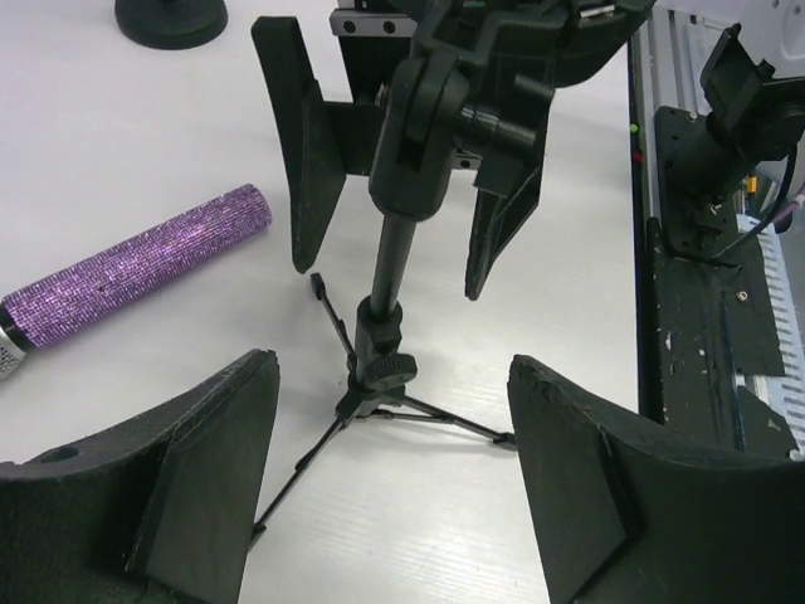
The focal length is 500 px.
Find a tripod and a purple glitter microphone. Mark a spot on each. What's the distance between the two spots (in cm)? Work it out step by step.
Tripod: at (381, 371), depth ~ 25.1 cm
Purple glitter microphone: at (43, 313), depth ~ 30.9 cm
Difference in the image plane ~ 21.9 cm
Depth difference = 30.9 - 25.1 = 5.8 cm
Distance = sqrt(difference in the image plane**2 + depth difference**2) = sqrt(21.9**2 + 5.8**2) = 22.7 cm
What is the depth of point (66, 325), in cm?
31.9
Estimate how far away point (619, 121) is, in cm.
52.8
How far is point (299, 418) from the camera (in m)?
0.337
